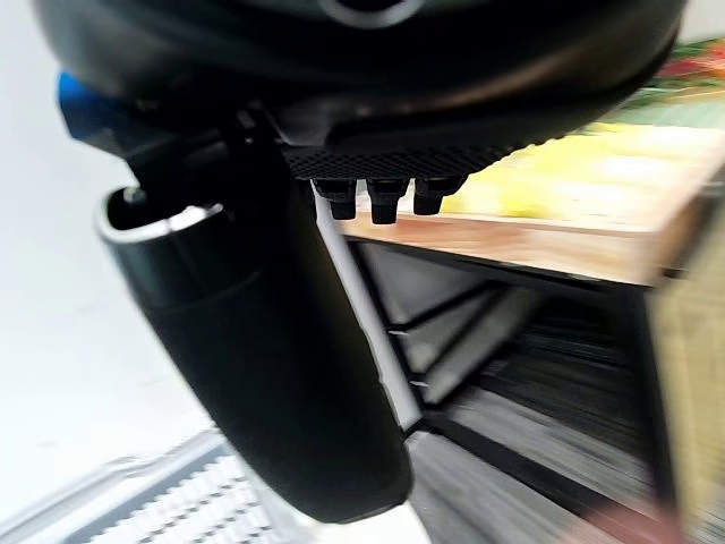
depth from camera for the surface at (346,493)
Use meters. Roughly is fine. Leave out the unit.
0.09
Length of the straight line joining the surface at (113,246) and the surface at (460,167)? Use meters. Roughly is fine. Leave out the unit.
0.07
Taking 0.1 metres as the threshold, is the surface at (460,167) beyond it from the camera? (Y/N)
N
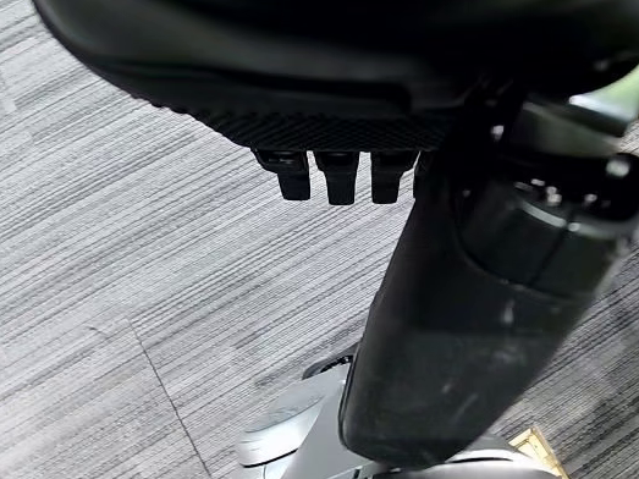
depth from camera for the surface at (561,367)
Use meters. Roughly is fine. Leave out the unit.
0.55
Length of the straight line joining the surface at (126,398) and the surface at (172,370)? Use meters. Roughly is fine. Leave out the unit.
0.08
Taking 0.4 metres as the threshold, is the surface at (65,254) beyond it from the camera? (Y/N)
Y
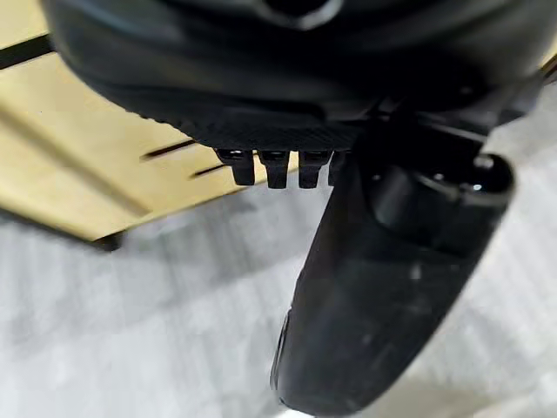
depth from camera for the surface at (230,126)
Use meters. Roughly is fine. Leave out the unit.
0.06
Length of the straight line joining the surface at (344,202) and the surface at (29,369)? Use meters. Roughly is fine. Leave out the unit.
0.87
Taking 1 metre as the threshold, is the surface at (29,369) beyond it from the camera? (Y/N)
N
